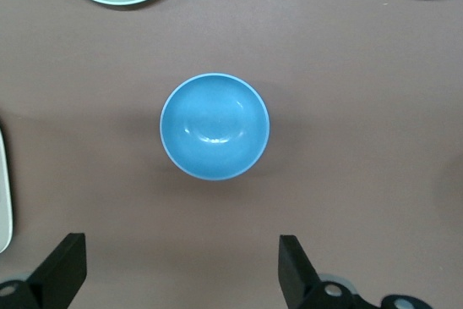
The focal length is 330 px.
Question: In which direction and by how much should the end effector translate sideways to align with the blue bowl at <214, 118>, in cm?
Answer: Right by 2.3 cm

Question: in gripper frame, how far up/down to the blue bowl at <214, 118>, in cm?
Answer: Up by 3.8 cm

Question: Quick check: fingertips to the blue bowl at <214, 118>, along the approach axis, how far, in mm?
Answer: 281 mm

